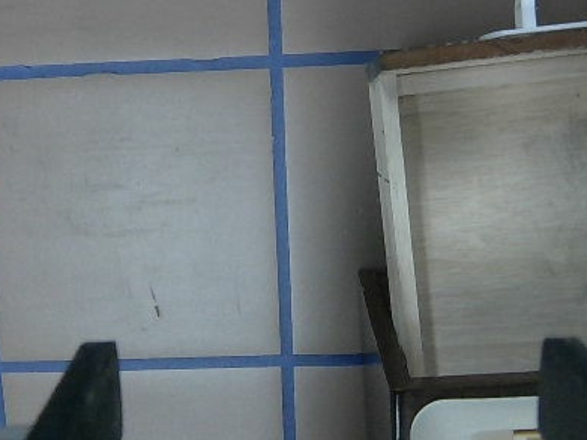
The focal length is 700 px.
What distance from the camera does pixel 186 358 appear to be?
0.56 m

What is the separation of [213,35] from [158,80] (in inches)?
2.11

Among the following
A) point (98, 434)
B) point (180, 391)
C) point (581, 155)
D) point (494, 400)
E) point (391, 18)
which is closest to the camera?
point (98, 434)

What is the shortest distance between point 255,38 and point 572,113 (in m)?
0.23

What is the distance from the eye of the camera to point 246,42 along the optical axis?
1.682 ft

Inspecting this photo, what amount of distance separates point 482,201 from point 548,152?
47mm

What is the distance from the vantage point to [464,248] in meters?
0.41

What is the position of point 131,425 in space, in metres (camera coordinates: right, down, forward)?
(-0.131, 0.166, 0.576)

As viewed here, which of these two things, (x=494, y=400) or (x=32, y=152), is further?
(x=32, y=152)

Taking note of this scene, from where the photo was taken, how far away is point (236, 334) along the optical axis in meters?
0.56

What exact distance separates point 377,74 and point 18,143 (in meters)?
0.31

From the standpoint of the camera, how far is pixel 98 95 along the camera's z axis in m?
0.52

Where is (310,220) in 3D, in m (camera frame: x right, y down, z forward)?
(0.013, 0.000, 0.539)

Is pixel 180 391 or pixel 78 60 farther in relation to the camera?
pixel 180 391

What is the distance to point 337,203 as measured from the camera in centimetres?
53.6

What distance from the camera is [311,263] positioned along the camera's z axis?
0.55 m

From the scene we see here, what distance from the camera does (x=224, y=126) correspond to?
20.70 inches

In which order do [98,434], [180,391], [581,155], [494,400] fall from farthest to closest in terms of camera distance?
[180,391] > [581,155] > [494,400] > [98,434]

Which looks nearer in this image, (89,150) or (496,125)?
(496,125)

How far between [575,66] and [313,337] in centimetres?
28.0

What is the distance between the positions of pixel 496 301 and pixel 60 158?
332 mm

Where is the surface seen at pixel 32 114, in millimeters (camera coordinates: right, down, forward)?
(-199, -80, 527)

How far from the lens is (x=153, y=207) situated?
54.0 cm
